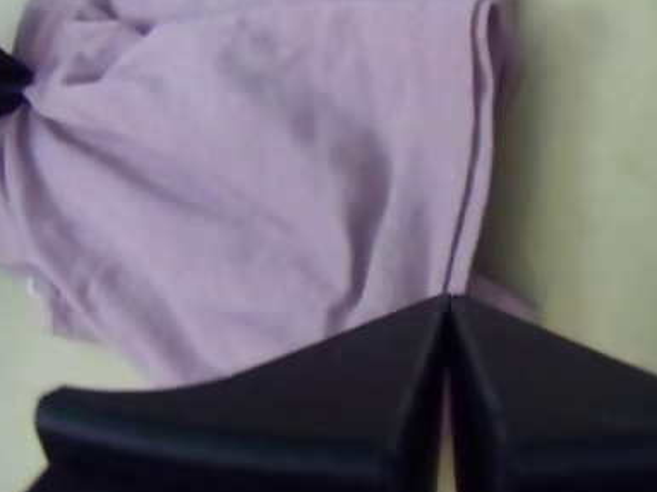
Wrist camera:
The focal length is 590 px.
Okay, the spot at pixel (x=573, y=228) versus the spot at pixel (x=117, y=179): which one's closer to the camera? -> the spot at pixel (x=573, y=228)
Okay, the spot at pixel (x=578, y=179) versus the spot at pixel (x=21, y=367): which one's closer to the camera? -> the spot at pixel (x=578, y=179)
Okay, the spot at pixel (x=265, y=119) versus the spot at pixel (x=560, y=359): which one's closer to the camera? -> the spot at pixel (x=560, y=359)
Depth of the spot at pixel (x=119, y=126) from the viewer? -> ~235 millimetres
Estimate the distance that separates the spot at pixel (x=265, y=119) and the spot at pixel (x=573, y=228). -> ~107 millimetres
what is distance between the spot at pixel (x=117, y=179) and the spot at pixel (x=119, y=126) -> ~22 millimetres
